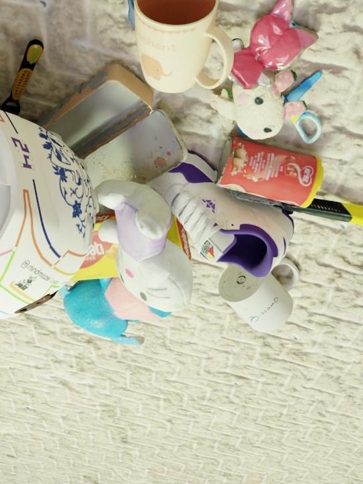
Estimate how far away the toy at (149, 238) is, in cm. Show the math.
Opposite edges: (117, 180), (176, 311)
Real size ≈ 19.2 cm
Apparent size = √((176 - 117)² + (311 - 180)²) = 144 px
Focal length ≈ 620 px
Depth = focal length × real size / apparent size = 620 × 19.2 / 144 = 82.7 cm
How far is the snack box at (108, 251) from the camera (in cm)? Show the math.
Opposite edges: (79, 268), (192, 258)
Real size ≈ 17.3 cm
Apparent size = √((192 - 79)² + (268 - 258)²) = 113 px
Depth = focal length × real size / apparent size = 620 × 17.3 / 113 = 94.9 cm
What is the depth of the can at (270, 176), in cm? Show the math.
Opposite edges: (221, 159), (321, 184)
Real size ≈ 13.1 cm
Apparent size = √((321 - 221)² + (184 - 159)²) = 103 px
Depth = focal length × real size / apparent size = 620 × 13.1 / 103 = 78.9 cm
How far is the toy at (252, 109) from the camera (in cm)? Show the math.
Opposite edges: (210, 104), (294, 74)
Real size ≈ 10.4 cm
Apparent size = √((294 - 210)² + (104 - 74)²) = 89 px
Depth = focal length × real size / apparent size = 620 × 10.4 / 89 = 72.4 cm
